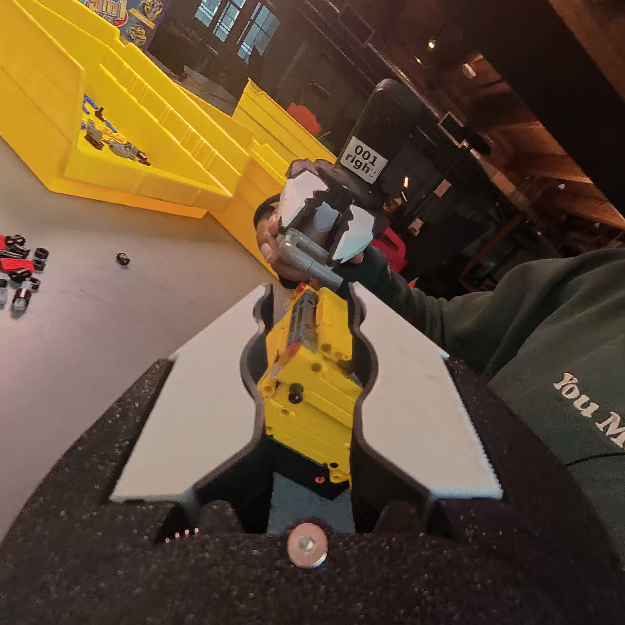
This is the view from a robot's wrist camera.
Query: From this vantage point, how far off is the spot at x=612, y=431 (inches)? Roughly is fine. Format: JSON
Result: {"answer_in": 9}
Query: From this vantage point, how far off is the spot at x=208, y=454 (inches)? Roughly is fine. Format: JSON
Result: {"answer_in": 3}
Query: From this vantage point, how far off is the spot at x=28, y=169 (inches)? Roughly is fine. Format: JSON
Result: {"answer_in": 12}
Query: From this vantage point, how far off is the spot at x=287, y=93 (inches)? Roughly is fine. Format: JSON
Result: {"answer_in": 184}
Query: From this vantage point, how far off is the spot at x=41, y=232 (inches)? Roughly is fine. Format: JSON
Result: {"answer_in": 10}
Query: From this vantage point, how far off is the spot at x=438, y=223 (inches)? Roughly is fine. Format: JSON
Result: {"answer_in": 60}
